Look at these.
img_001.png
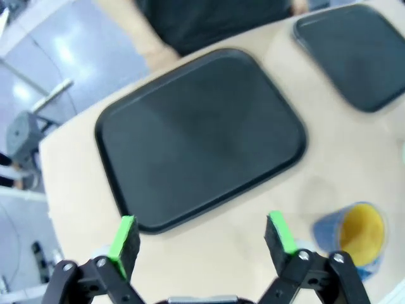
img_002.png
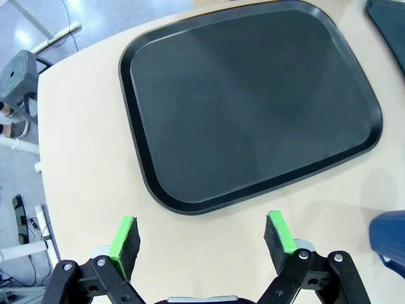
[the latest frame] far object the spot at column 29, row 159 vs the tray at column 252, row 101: the spot at column 29, row 159
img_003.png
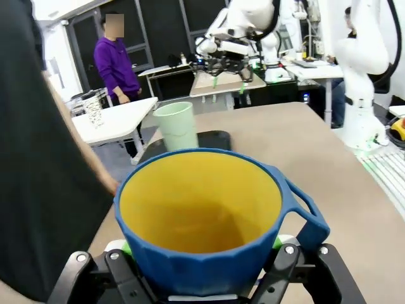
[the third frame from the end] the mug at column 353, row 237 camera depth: 10.5 inches
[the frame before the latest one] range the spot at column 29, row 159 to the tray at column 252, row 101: 60.9 inches
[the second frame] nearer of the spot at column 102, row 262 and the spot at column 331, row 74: the spot at column 102, row 262
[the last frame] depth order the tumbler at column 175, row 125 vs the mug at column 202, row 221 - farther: the tumbler
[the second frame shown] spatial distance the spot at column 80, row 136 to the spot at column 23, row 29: 87.9 inches
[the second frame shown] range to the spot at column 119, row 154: 11.2 inches
